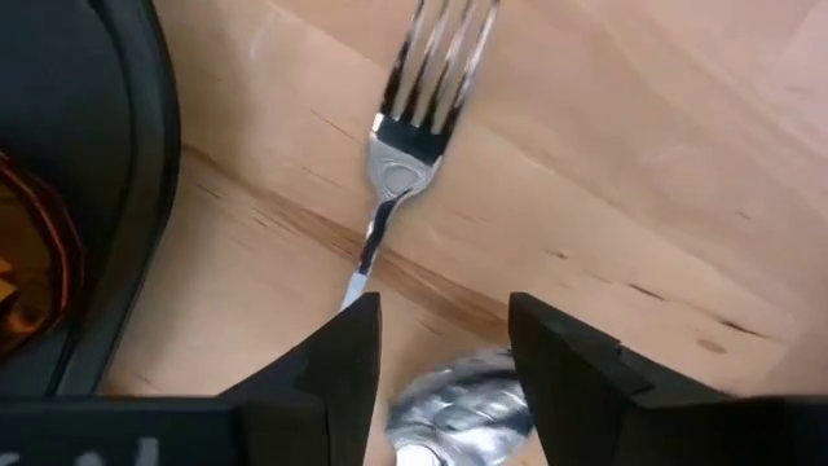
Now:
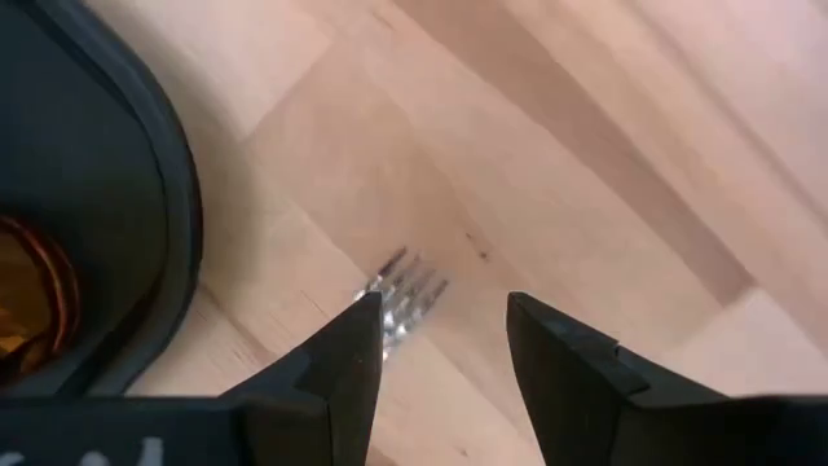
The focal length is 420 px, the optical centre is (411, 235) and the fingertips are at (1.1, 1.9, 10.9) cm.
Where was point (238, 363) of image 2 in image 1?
[267, 234]
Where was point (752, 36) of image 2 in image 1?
out of view
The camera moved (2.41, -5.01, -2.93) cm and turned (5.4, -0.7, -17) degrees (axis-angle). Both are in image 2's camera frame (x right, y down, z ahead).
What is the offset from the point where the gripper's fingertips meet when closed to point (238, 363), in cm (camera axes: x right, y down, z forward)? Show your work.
Match in image 1: (267, 234)
Lens distortion: small
With the camera's turn undone = (267, 234) rotated by (-5.4, 0.7, 17) degrees = (273, 232)
Parallax in y = 232 - 363 = -131 px
Pixels from centre = 232 - 235 = -3 px
Depth = (focal length * move down - pixels from centre * move ahead) / parallax = (420 * (-5.01) - (-3) * (-2.93)) / (-131) = (-2104.2 - 8.79) / (-131) = -2112.99 / (-131) = 16.1 cm
Right of the camera = (x - centre x) * depth / focal length = (238 - 411) * 16.1 / 420 = -6.6 cm
Down from the camera = (y - centre y) * depth / focal length = (363 - 235) * 16.1 / 420 = 4.9 cm
Offset = (right, down, depth) - fingertips = (-6.6, 4.9, 16.1) - (1.1, 1.9, 10.9) = (-7.7, 3.0, 5.2) cm
Is that point where the fingertips would close? no
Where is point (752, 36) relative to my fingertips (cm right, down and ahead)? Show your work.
Match in image 1: out of view, so can't triangulate
Depth by eye ~ 12.6 cm
Right of the camera ~ 10.4 cm
Down from the camera ~ -6.0 cm
Offset = (right, down, depth) - fingertips = (10.4, -6.0, 12.6) - (1.1, 1.9, 10.9) = (9.3, -7.9, 1.7) cm
Is that point where the fingertips would close? no
